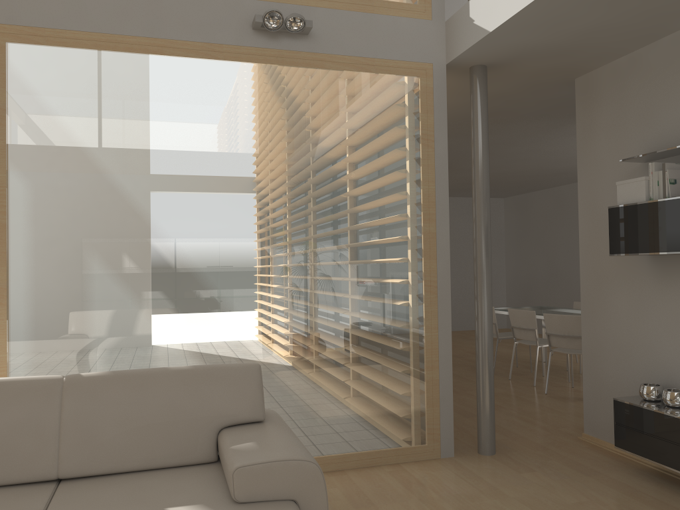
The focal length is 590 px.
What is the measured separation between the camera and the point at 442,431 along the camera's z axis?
4003 mm

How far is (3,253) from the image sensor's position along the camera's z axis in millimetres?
3268

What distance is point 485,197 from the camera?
408cm

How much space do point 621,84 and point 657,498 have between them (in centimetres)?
261

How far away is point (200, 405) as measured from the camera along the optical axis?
2.70 meters

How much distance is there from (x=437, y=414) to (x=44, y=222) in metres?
2.74

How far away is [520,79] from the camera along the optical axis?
4435mm

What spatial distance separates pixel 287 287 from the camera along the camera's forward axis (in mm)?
3726

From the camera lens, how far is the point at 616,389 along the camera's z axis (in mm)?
4069

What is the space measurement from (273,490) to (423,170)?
8.03ft

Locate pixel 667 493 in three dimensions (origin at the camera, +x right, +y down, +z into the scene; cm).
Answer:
(185, 135, 333)

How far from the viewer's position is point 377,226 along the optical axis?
3.91 metres

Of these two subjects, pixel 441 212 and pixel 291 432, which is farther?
pixel 441 212

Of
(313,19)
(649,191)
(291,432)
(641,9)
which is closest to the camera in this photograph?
(291,432)

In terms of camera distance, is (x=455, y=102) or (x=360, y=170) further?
(x=455, y=102)

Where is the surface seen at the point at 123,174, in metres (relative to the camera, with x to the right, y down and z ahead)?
(-1.27, -0.47, 3.46)

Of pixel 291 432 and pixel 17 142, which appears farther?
pixel 17 142

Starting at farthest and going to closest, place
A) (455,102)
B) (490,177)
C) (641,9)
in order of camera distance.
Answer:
(490,177) → (455,102) → (641,9)

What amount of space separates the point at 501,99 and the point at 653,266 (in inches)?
76.8

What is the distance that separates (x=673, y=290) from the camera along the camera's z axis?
3.61m

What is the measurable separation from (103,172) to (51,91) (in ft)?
1.74

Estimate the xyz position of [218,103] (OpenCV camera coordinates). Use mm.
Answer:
(-751, -931, 3630)

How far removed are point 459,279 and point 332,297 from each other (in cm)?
847
